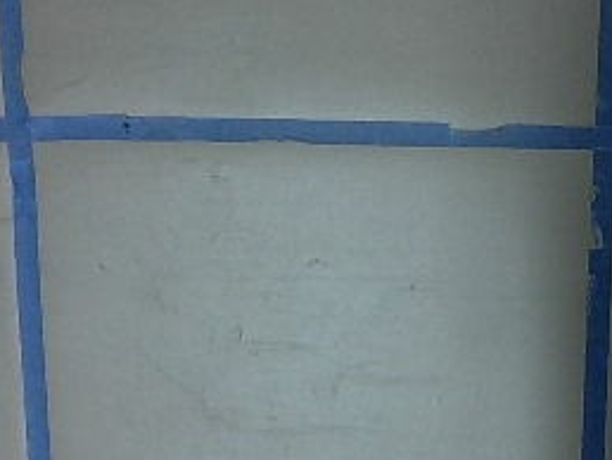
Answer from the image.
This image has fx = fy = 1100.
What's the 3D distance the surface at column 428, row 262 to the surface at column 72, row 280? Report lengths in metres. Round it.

0.15 m

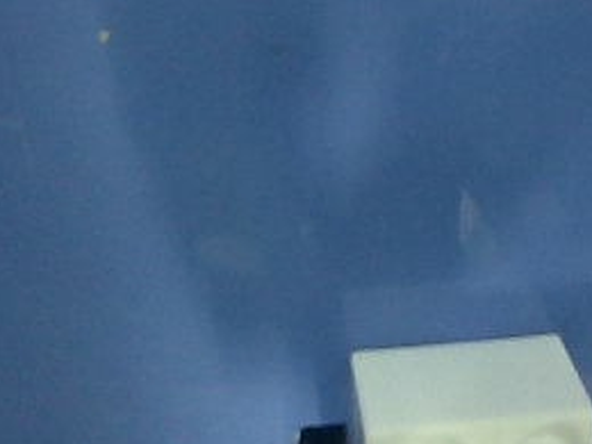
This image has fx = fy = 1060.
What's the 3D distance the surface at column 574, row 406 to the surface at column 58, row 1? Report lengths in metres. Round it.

0.09 m

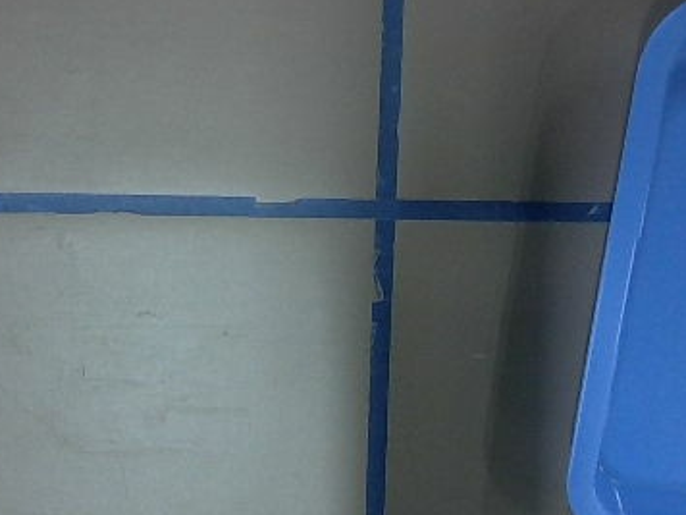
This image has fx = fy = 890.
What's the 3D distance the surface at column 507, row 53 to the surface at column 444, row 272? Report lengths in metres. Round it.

0.11 m

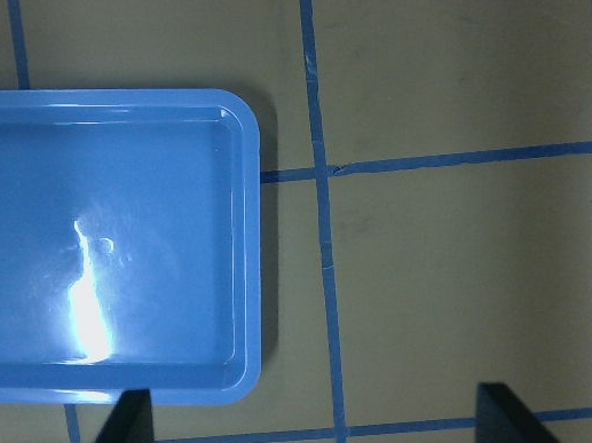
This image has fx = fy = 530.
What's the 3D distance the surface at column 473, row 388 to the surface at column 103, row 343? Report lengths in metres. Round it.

0.34 m

